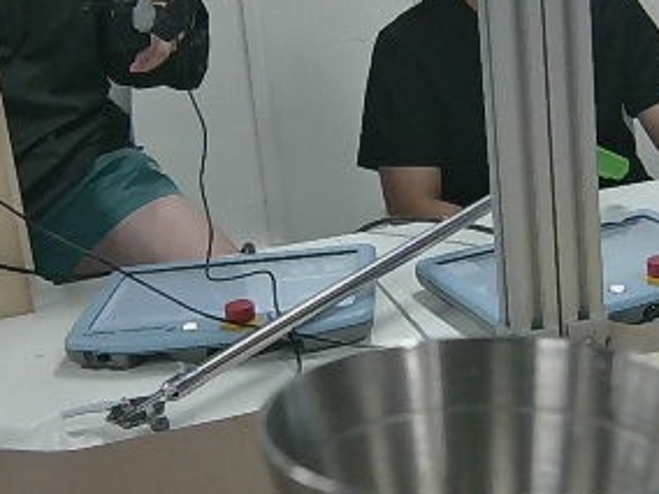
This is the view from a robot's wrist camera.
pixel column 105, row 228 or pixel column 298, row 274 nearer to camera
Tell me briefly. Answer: Pixel column 298, row 274 is closer.
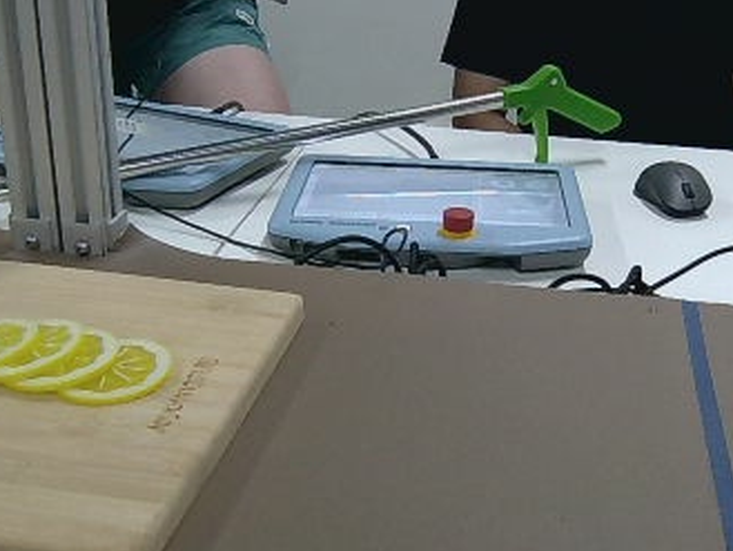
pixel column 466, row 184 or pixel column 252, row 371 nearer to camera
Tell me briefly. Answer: Pixel column 252, row 371 is closer.
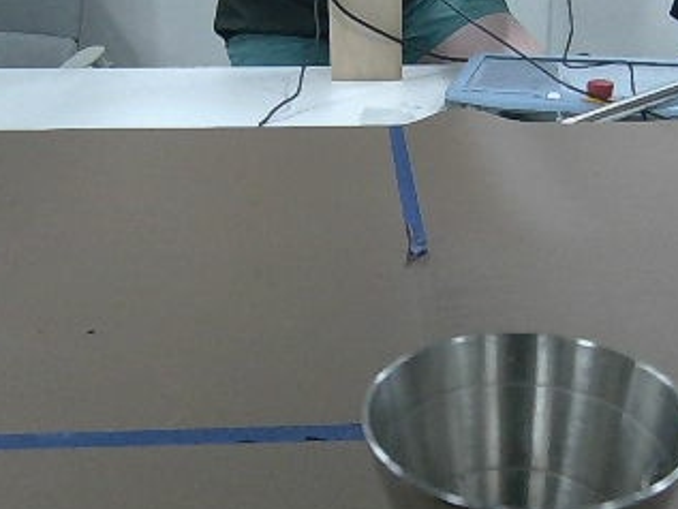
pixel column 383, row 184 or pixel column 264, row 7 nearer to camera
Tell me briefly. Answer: Pixel column 383, row 184 is closer.
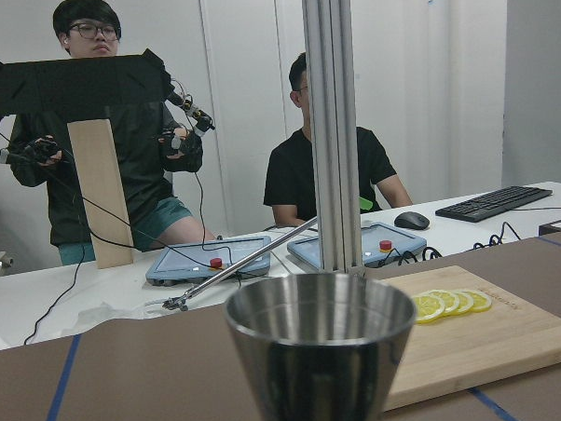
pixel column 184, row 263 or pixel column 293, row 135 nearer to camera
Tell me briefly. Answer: Pixel column 184, row 263 is closer.
